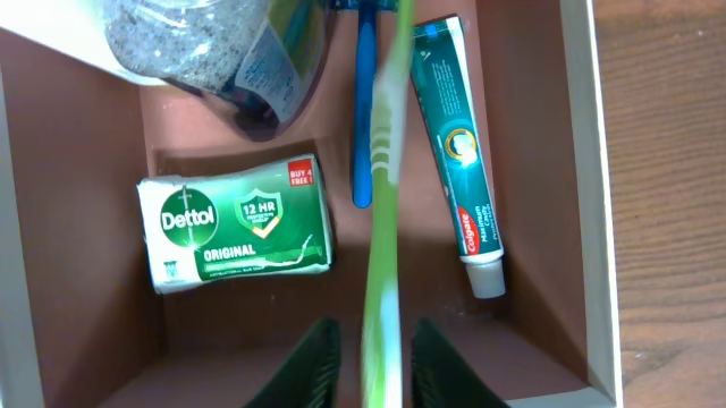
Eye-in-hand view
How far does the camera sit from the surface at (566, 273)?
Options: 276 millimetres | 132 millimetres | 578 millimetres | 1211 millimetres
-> 132 millimetres
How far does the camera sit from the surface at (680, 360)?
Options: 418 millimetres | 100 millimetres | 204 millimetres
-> 204 millimetres
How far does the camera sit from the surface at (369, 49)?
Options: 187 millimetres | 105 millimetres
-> 187 millimetres
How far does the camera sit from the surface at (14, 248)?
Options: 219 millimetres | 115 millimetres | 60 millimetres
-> 115 millimetres
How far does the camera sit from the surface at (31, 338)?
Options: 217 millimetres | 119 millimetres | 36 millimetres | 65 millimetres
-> 119 millimetres
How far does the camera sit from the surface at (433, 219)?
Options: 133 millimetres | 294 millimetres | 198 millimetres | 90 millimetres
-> 198 millimetres
